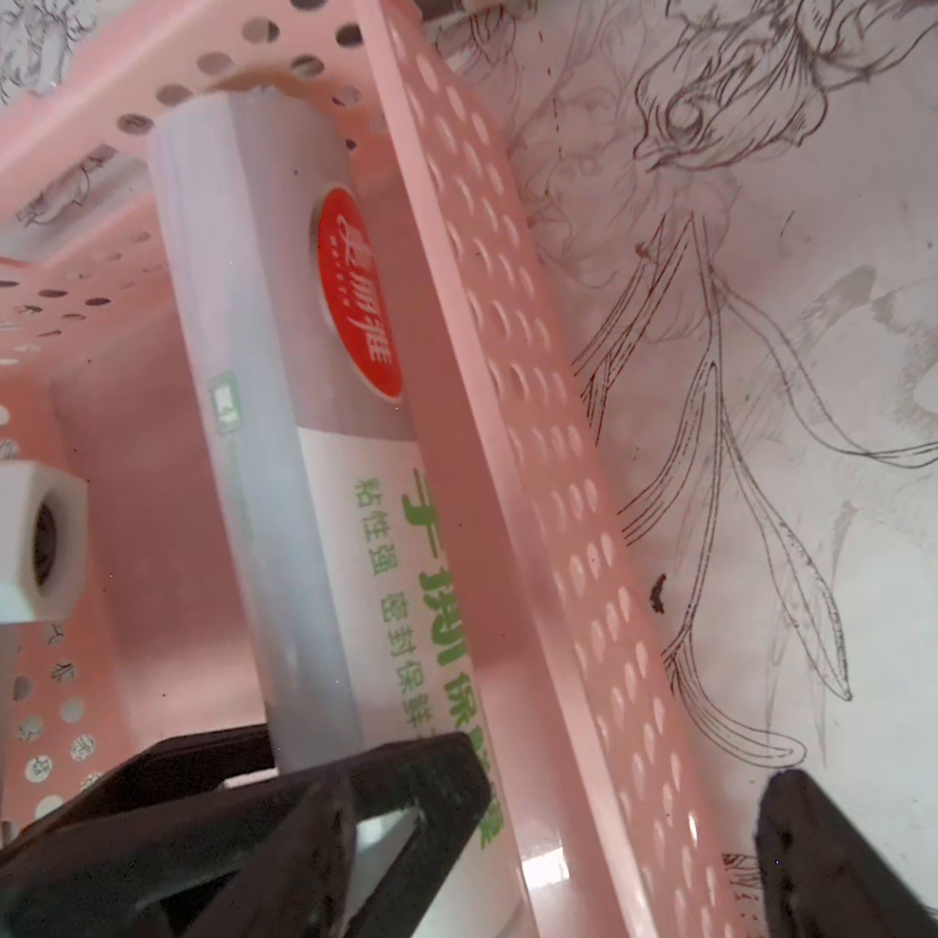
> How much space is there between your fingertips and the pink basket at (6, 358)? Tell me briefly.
My estimate: 27.8cm.
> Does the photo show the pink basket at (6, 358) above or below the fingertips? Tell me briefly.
In the photo, the pink basket at (6, 358) is above the fingertips.
